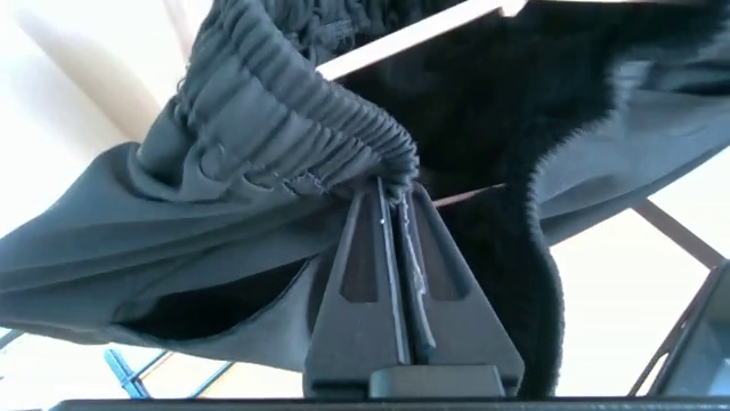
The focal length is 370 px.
How far from the camera would you say the point at (x=573, y=301) is? (Unit: feet) Answer in JSON.
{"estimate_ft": 4.0}
What's the camera's distance to the point at (x=580, y=274)? (Unit: feet) Answer in JSON.
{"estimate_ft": 4.3}
If you stretched a string from the point at (x=680, y=364) straight to the point at (x=131, y=378), how long would it be? (Unit: feet) Answer in JSON.
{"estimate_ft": 4.1}
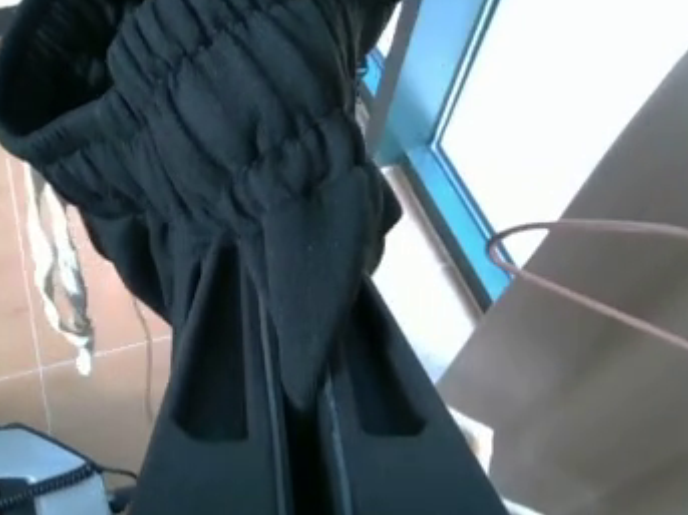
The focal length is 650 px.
How far from the camera would you say the point at (x=600, y=189) is? (Unit: feet) Answer in JSON.
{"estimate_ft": 2.8}
What's the camera's distance to the point at (x=686, y=513)? (Unit: feet) Answer in JSON.
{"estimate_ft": 2.9}
If you stretched a string from the point at (x=686, y=513) straight to the point at (x=41, y=355), how long would it be? (Unit: feet) Answer in JSON.
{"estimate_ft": 3.7}
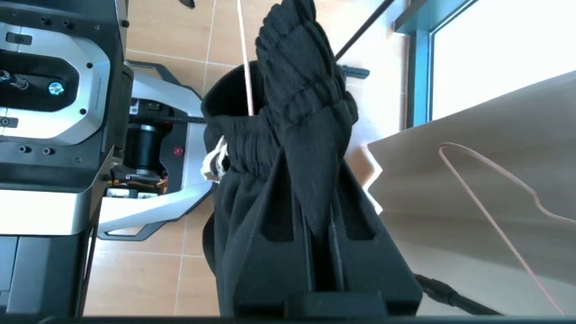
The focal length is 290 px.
How far from the camera would you say the point at (x=521, y=148) is? (Unit: feet) Answer in JSON.
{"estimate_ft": 2.1}
What's the camera's distance to the point at (x=481, y=53)? (Unit: feet) Answer in JSON.
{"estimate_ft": 3.6}
If you stretched a string from the point at (x=521, y=148) straight to the point at (x=120, y=199), how long would it be? (Unit: feet) Answer in JSON.
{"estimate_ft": 3.6}
